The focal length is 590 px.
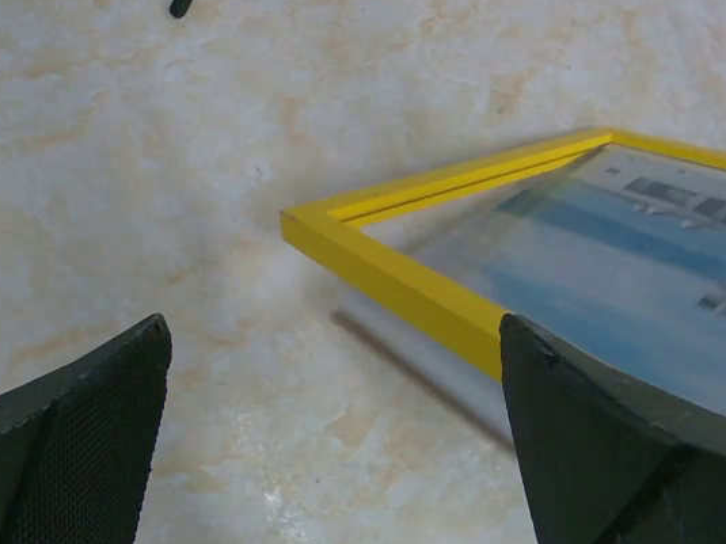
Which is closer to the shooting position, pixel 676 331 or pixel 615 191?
pixel 676 331

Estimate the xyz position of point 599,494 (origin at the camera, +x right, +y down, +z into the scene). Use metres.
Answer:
(0.037, 0.035, 0.095)

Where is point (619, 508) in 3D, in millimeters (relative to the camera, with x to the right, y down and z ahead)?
(38, 35, 88)

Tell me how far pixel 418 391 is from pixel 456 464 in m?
0.064

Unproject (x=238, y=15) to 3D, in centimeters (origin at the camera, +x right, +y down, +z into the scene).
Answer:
(-9.9, -20.4, 45.5)

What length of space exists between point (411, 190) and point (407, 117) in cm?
9.9

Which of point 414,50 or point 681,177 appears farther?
point 414,50

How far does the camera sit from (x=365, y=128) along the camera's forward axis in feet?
1.555

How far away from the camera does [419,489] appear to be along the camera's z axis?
45.0cm

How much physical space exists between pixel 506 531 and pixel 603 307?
22.2cm

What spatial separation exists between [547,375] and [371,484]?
1.154ft

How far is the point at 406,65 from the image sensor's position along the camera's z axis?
492 mm

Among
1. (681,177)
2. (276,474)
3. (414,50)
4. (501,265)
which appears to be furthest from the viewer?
(414,50)

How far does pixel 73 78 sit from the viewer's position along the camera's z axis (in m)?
0.413

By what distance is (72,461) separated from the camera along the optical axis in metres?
0.091

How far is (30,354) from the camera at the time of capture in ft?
1.260

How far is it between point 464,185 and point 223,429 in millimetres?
250

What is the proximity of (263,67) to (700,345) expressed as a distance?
354mm

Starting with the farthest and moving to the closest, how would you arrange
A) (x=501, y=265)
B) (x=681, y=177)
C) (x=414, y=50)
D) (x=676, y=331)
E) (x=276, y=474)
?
1. (x=414, y=50)
2. (x=681, y=177)
3. (x=276, y=474)
4. (x=501, y=265)
5. (x=676, y=331)

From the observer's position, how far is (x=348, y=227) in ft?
1.219

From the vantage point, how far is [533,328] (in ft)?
0.456

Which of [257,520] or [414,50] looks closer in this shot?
[257,520]

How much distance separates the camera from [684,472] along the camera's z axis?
0.074m
